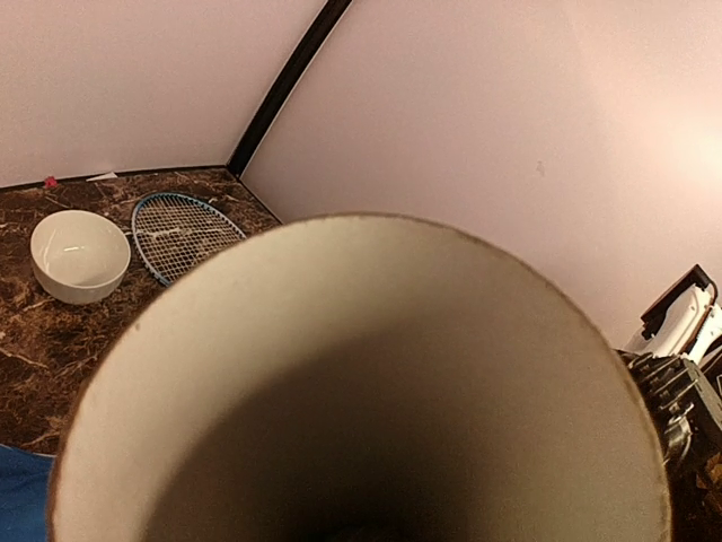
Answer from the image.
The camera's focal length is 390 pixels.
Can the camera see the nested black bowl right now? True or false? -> False.
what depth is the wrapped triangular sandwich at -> I can't tell, because I don't see any wrapped triangular sandwich.
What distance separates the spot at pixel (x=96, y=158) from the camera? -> 522 mm, roughly.
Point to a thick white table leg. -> I can't find the thick white table leg in this picture.
